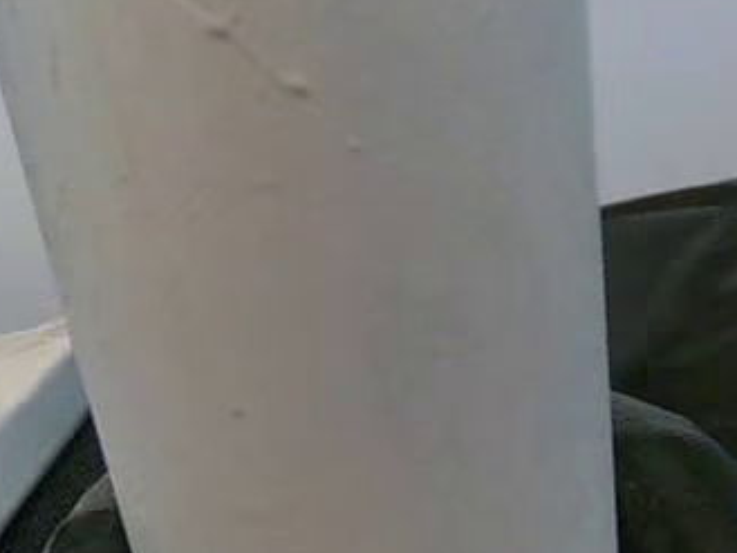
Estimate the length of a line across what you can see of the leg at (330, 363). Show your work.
True size ≈ 3.6 cm
Edges: (83, 379), (606, 347)
Size in pixels = √((606 − 83)² + (379 − 347)²) = 524 px
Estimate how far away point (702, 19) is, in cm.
53.7
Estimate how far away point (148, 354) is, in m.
0.058
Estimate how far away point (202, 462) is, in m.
0.058
